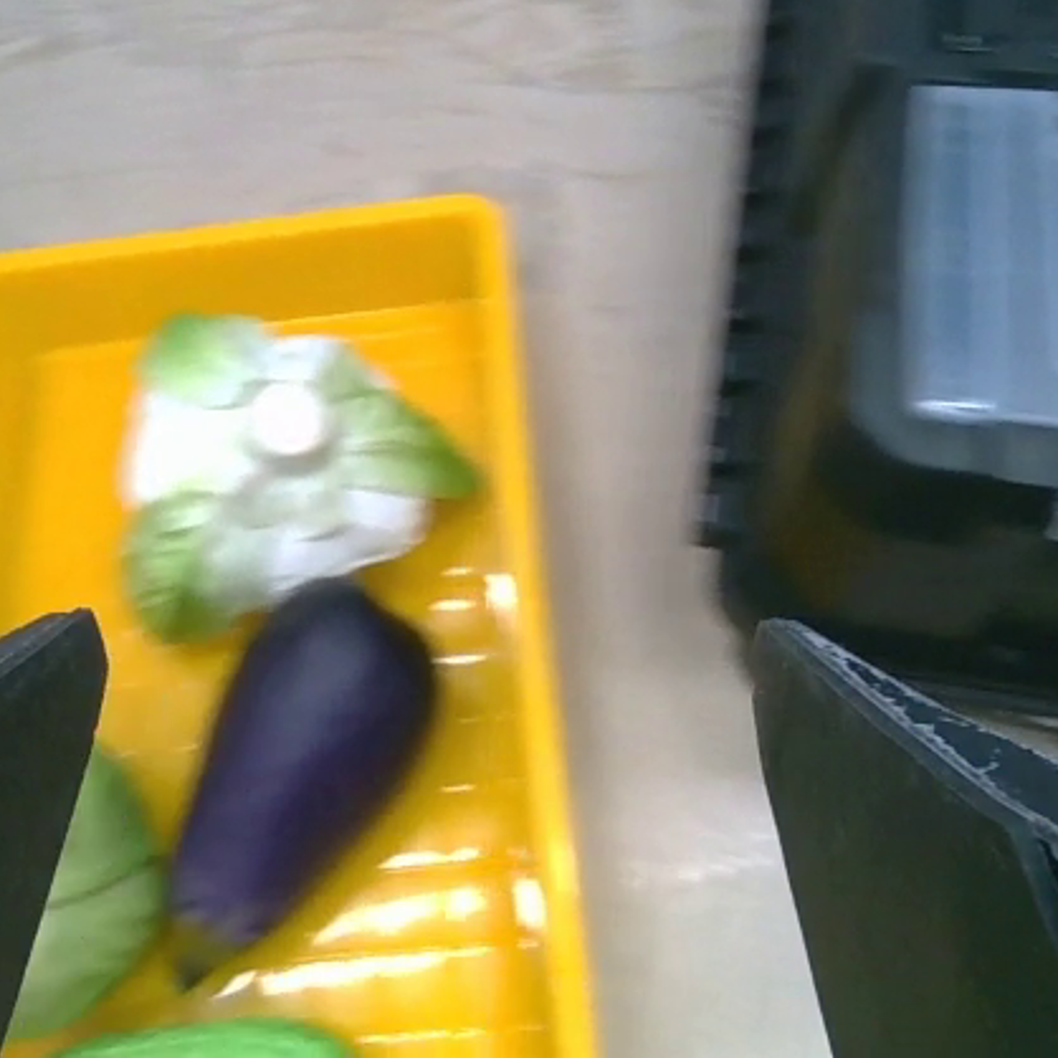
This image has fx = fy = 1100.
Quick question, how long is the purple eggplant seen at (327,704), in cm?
14.3 cm
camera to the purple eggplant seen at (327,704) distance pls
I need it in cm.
37.1 cm
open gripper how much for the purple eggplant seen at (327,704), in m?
0.060 m
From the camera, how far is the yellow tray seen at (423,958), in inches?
15.6 in
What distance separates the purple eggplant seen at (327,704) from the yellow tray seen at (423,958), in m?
0.106 m
